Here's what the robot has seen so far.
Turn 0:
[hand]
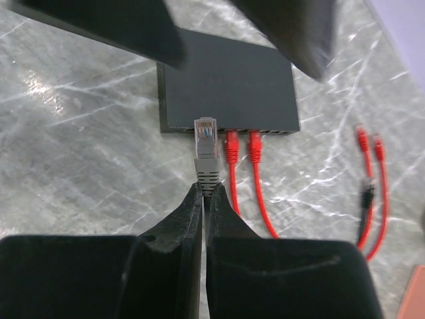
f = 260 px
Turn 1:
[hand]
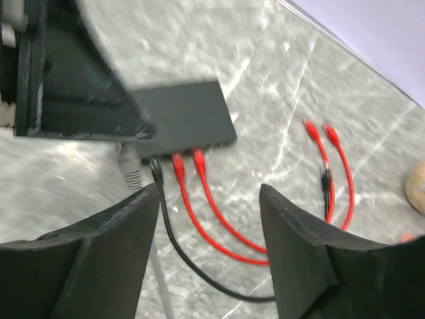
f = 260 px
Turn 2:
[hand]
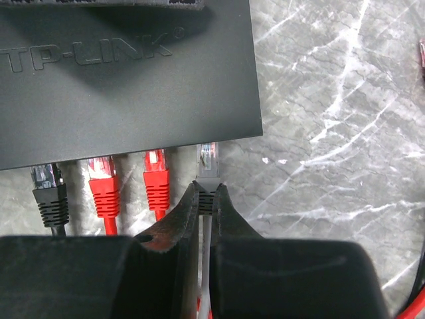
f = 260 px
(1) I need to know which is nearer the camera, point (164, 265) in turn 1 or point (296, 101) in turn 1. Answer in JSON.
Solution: {"value": "point (164, 265) in turn 1"}
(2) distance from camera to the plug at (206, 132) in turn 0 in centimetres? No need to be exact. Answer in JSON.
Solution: {"value_cm": 14}
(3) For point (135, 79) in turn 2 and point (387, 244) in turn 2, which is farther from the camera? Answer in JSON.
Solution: {"value": "point (387, 244) in turn 2"}
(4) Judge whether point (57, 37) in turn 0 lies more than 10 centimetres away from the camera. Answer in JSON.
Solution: {"value": true}
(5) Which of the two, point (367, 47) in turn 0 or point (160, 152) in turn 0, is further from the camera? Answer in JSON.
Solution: {"value": "point (367, 47) in turn 0"}
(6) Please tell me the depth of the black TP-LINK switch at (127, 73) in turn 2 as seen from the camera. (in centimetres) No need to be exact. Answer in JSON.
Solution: {"value_cm": 12}
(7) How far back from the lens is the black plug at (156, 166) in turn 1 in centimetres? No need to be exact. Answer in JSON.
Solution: {"value_cm": 33}
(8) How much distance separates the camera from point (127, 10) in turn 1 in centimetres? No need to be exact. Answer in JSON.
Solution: {"value_cm": 42}
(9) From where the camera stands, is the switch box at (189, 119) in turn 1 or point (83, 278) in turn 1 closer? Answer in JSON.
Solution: {"value": "point (83, 278) in turn 1"}
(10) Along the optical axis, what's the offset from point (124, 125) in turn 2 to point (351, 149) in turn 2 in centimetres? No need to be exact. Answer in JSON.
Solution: {"value_cm": 5}
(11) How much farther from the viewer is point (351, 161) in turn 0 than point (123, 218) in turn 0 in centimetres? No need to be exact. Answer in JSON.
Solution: {"value_cm": 15}
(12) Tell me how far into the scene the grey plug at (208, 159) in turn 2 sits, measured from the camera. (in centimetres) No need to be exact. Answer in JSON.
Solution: {"value_cm": 14}
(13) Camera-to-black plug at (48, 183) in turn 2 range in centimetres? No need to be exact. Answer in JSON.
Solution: {"value_cm": 13}
